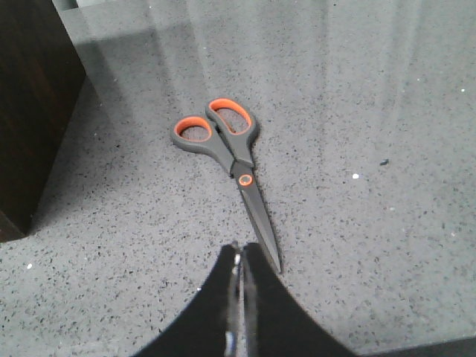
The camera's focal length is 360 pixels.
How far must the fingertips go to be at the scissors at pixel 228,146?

approx 217 millimeters

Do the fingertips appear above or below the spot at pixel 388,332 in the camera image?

above

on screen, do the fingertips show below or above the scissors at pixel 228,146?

below

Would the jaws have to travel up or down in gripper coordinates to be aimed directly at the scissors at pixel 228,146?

down

